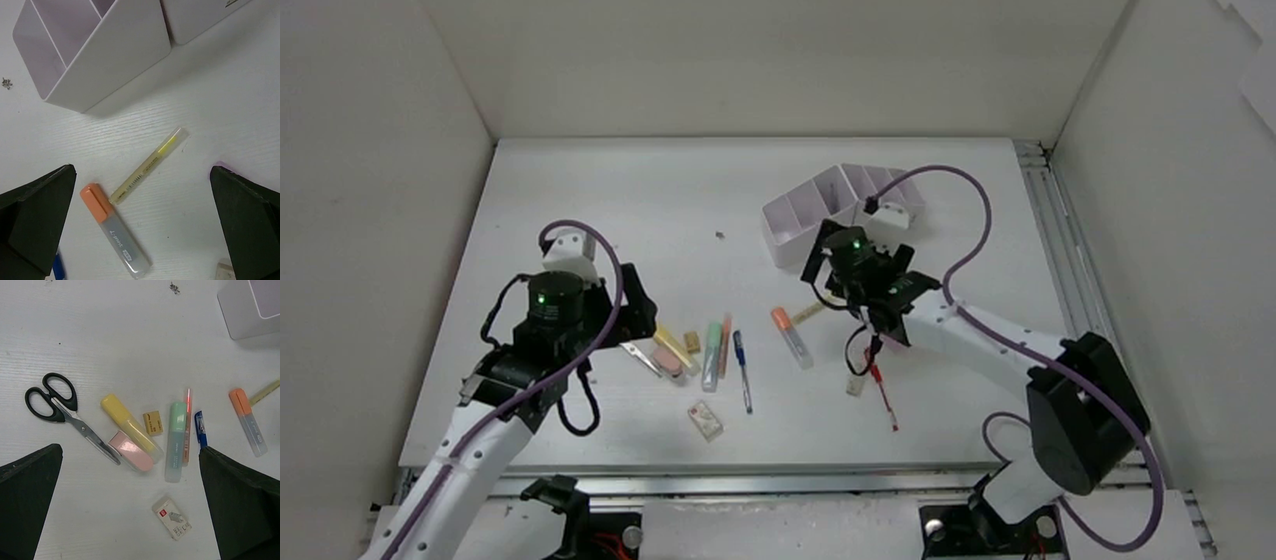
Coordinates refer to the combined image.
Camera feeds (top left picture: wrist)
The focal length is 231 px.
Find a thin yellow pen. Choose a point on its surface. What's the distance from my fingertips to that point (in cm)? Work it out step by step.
Where the fingertips would meet: pixel (141, 171), depth ≈ 14.9 cm
Thin yellow pen: pixel (147, 166), depth ≈ 25.8 cm
Forward = object depth − fingertip depth = 25.8 − 14.9 = 10.9 cm
Right of the fingertips ≈ 0.6 cm
Down from the fingertips ≈ 1.0 cm
Straight-line distance = √(forward² + right² + down²) = √(10.9² + 0.6² + 1.0²) = 11.0 cm
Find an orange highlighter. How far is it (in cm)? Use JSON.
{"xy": [114, 230], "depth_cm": 25.8}
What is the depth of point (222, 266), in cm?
23.1
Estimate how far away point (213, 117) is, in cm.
25.1
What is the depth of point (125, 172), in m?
0.272
